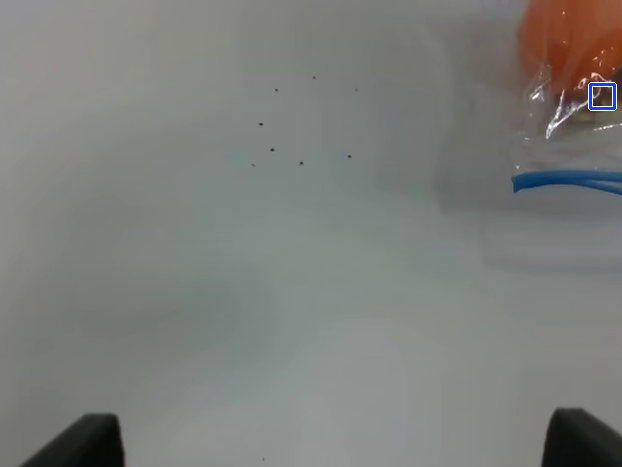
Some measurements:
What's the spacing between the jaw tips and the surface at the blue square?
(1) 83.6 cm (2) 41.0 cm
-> (2) 41.0 cm
